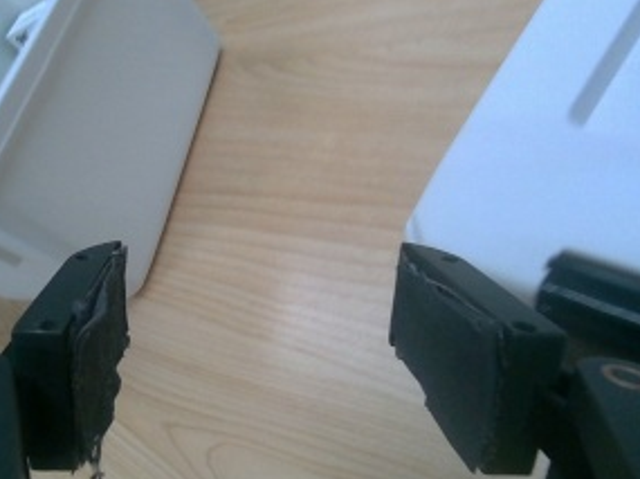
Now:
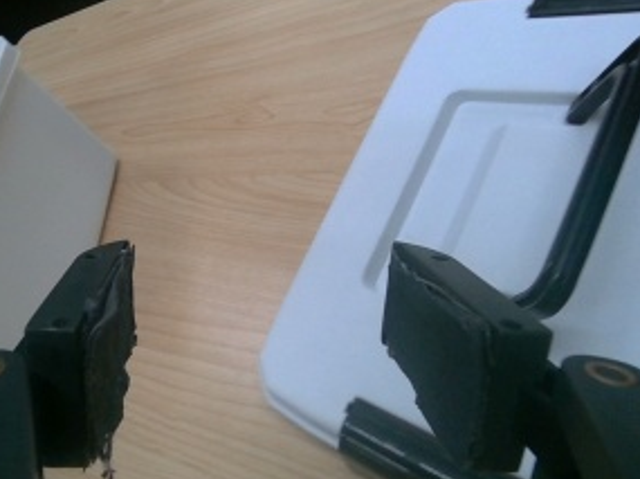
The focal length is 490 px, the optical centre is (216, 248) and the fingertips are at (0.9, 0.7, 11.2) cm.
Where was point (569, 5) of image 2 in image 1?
out of view
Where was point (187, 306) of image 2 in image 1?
[303, 185]
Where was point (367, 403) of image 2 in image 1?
[580, 257]
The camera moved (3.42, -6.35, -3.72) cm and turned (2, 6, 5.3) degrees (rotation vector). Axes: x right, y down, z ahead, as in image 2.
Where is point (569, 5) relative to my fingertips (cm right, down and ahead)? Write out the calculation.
Match in image 1: out of view, so can't triangulate
Depth: about 22.5 cm
Right of the camera: about 16.4 cm
Down from the camera: about -11.3 cm
From the fingertips = (right, down, depth) - fingertips = (16.4, -11.3, 22.5) - (0.9, 0.7, 11.2) = (15.5, -12.0, 11.3) cm
If I closed now, would that point be between the fingertips? no
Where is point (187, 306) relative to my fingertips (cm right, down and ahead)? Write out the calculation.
Match in image 1: (303, 185)
Lens distortion: small
Without the rotation = (303, 185) rotated by (-2, -6, -5.3) degrees = (245, 198)
Parallax in y = 198 - 306 = -108 px
Pixels from centre = 198 - 248 = -50 px
Depth = (focal length * move down - pixels from centre * move ahead) / parallax = (490 * (-6.35) - (-50) * (-3.72)) / (-108) = (-3111.5 - 186) / (-108) = -3297.5 / (-108) = 30.5 cm
Right of the camera = (x - centre x) * depth / focal length = (187 - 216) * 30.5 / 490 = -1.8 cm
Down from the camera = (y - centre y) * depth / focal length = (306 - 248) * 30.5 / 490 = 3.6 cm
From the fingertips = (right, down, depth) - fingertips = (-1.8, 3.6, 30.5) - (0.9, 0.7, 11.2) = (-2.7, 2.9, 19.3) cm
If I closed now, would that point be between the fingertips? no
